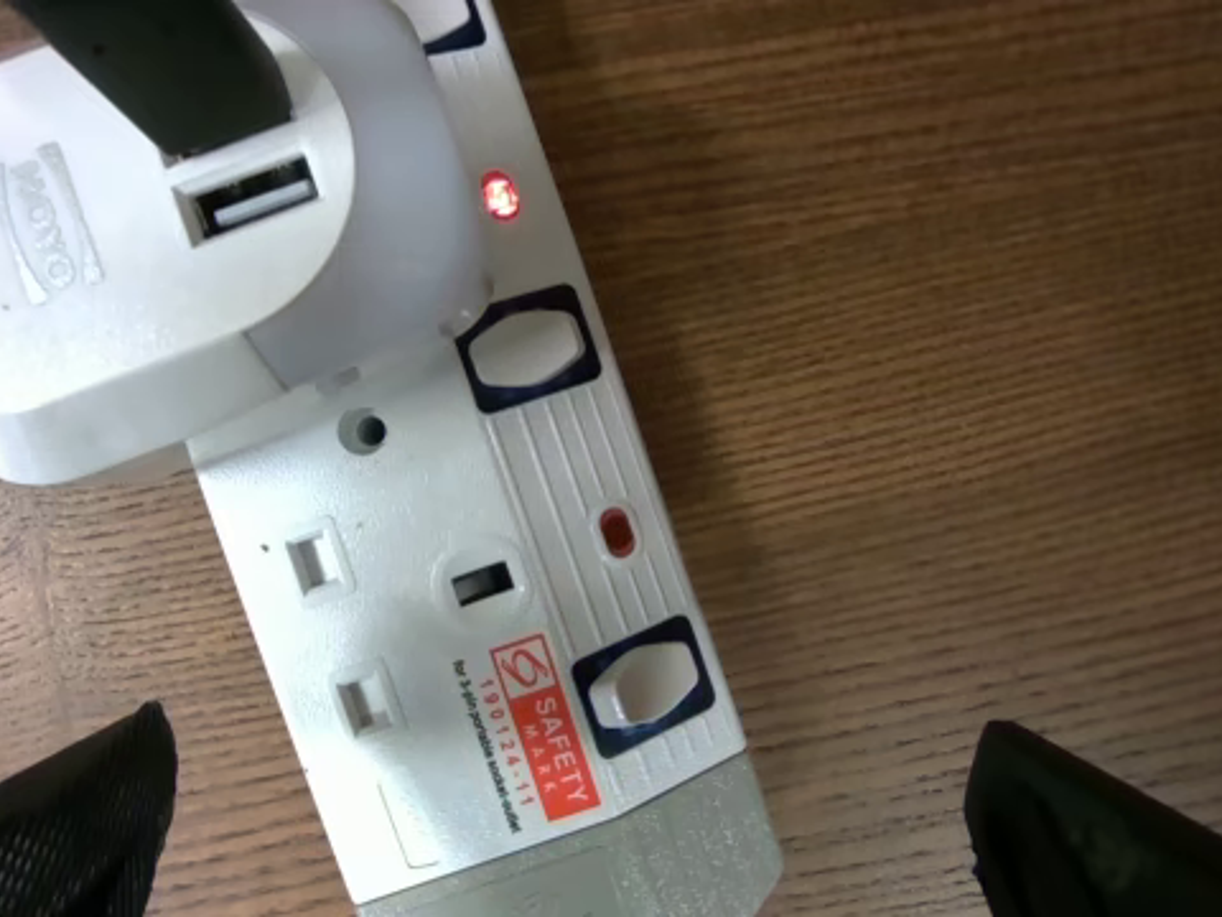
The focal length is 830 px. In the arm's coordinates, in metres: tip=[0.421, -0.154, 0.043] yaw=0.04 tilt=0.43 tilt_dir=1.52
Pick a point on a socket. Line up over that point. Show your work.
Socket: pixel (502, 640)
Where the gripper would land: (564, 691)
Gap right in the image ≈ -0.010 m
Gap up in the image ≈ 0.007 m
Image right, in the arm's axes = (cos(yaw), sin(yaw)) = (cos(0.04), sin(0.04)) = (0.999, 0.040)
Image up, in the arm's axes = (-sin(yaw), cos(yaw)) = (-0.040, 0.999)
Move = gap right × image right + gap up × image up = -0.010 × (0.999, 0.040) + 0.007 × (-0.040, 0.999) = (-0.010, 0.007) m
New position = tip + move = (0.421, -0.154) + (-0.010, 0.007) = (0.411, -0.147) m
Distance to move = √((-0.010)² + 0.007²) = 0.012 m
Lined up before the move (within 0.02 m)? 0.012 < 0.02, so yes
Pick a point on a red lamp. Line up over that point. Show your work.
Red lamp: pixel (500, 194)
Where the gripper would land: (564, 691)
Gap right in the image ≈ -0.010 m
Gap up in the image ≈ 0.072 m
Image right, in the arm's axes = (cos(yaw), sin(yaw)) = (cos(0.04), sin(0.04)) = (0.999, 0.040)
Image up, in the arm's axes = (-sin(yaw), cos(yaw)) = (-0.040, 0.999)
Move = gap right × image right + gap up × image up = -0.010 × (0.999, 0.040) + 0.072 × (-0.040, 0.999) = (-0.013, 0.072) m
New position = tip + move = (0.421, -0.154) + (-0.013, 0.072) = (0.408, -0.082) m
Distance to move = √((-0.013)² + 0.072²) = 0.073 m
Lined up before the move (within 0.02 m)? 0.073 ≥ 0.02, so no
